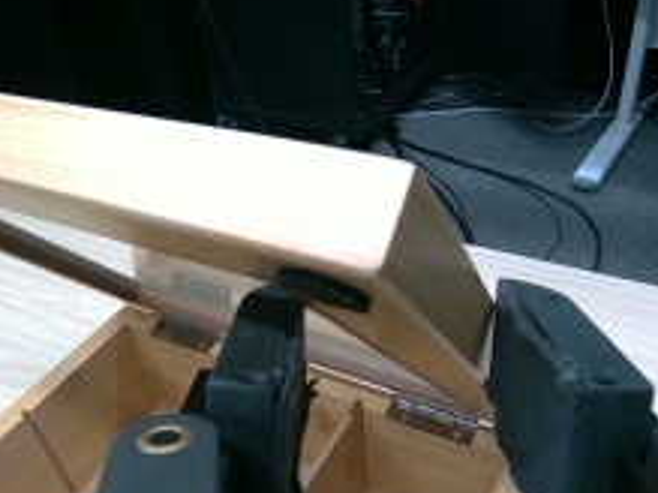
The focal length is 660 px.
The estimated depth of the lid at (82, 172) from the camera is 0.09 m.
The estimated depth of the box at (52, 380) from the camera is 0.31 m.
The estimated depth of the point at (653, 127) from the camera is 1.97 m.
The estimated depth of the point at (106, 175) from the camera is 0.09 m.
The estimated depth of the point at (407, 115) from the camera is 2.18 m.
The estimated depth of the point at (214, 145) from the camera is 0.09 m.
Checking the point at (473, 34) against the point at (157, 106), the farther from the camera turns out to be the point at (473, 34).
From where the picture was taken, the point at (494, 124) is about 2.08 m away.
